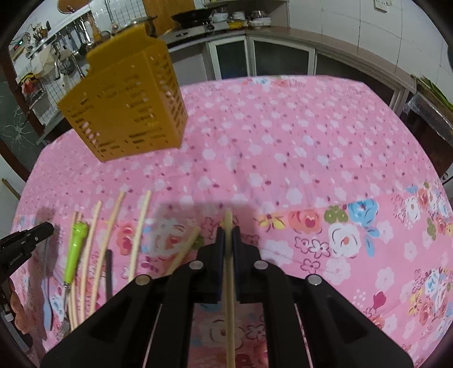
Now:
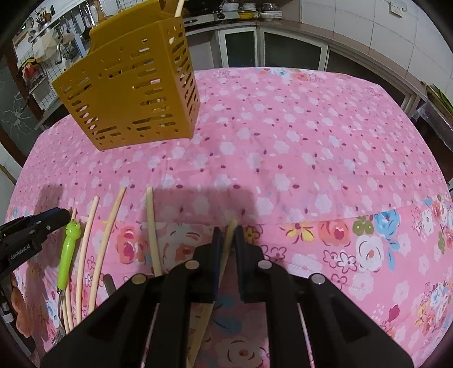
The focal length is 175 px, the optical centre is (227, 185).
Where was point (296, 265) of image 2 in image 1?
[268, 250]
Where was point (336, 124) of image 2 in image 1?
[311, 125]
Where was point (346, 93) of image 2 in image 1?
[326, 94]
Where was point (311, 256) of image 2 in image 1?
[282, 242]
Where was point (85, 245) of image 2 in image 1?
[90, 243]
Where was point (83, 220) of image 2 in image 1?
[88, 221]
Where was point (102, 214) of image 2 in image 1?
[105, 215]
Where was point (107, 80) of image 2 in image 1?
[105, 101]
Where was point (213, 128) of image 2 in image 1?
[198, 137]
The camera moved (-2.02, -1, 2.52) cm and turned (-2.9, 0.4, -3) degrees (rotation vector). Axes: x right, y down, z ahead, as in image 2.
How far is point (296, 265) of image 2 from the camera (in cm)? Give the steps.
Same point in image 1: (268, 250)
Lens distortion: too large to triangulate
Depth ≈ 11.0 cm
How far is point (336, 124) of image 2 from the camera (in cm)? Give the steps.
Same point in image 1: (311, 125)
Lens distortion: too large to triangulate
Depth ≈ 18.0 cm
